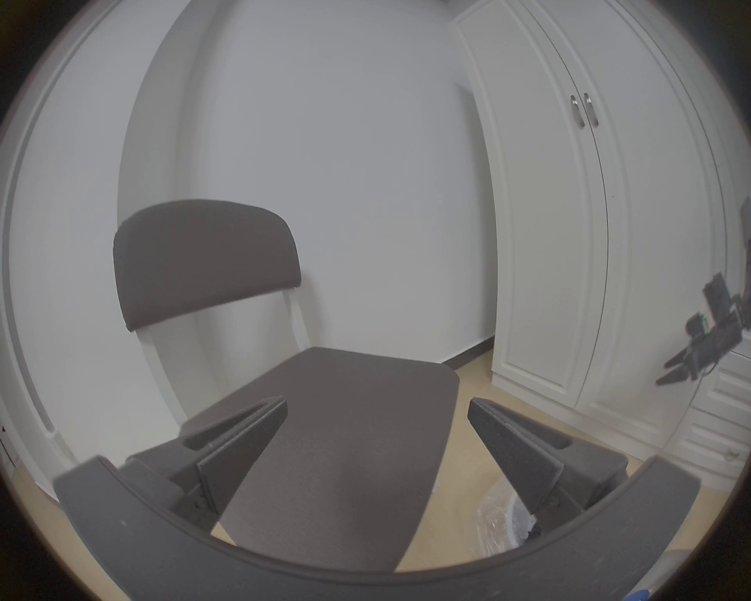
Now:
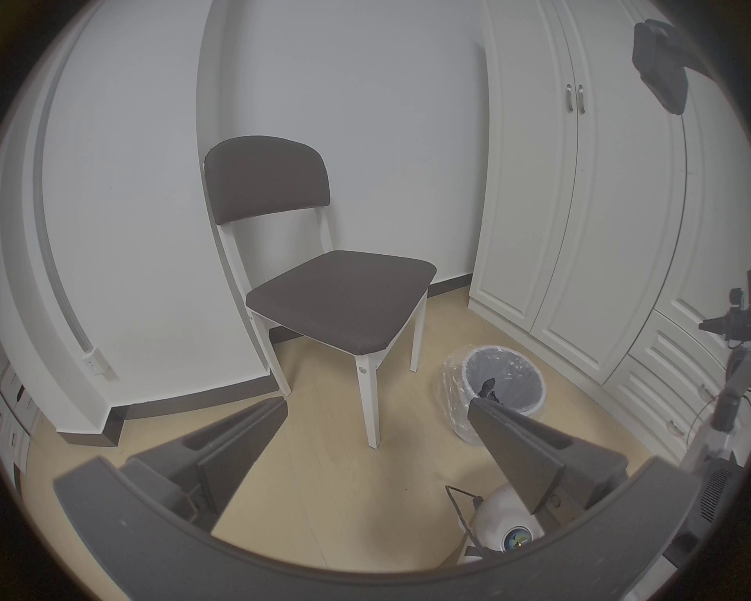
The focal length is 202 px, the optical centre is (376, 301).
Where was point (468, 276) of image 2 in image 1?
[487, 343]
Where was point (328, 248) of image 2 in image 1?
[304, 344]
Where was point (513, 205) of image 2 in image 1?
[535, 255]
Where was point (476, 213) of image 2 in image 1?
[485, 269]
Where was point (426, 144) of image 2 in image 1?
[420, 198]
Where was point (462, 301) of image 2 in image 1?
[482, 376]
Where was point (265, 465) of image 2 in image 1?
out of view
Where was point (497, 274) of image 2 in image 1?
[525, 343]
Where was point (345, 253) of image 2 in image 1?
[326, 353]
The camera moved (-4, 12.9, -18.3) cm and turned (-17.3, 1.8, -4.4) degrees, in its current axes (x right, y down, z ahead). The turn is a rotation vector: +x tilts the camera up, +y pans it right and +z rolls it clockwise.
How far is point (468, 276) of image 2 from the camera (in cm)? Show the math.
In image 1: (487, 343)
Lens distortion: too large to triangulate
Depth: about 134.4 cm
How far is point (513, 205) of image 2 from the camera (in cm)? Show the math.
In image 1: (535, 255)
Lens distortion: too large to triangulate
Depth: about 70.5 cm
